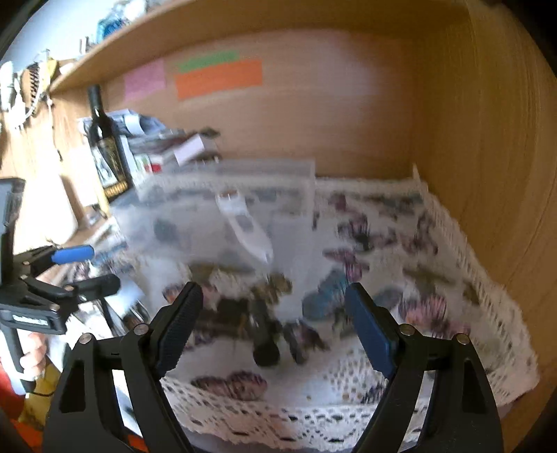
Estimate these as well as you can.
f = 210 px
Q: By how much does the camera's distance to the spot at pixel column 330, row 272 exceed its distance to the spot at pixel column 394, row 279?
A: about 3.9 centimetres
Q: Along the viewing direction, how far away is the spot at pixel column 214, row 260?
A: about 24.1 centimetres
Q: Find the distance between the spot at pixel column 335, row 183 and the camera.
A: about 38.1 centimetres
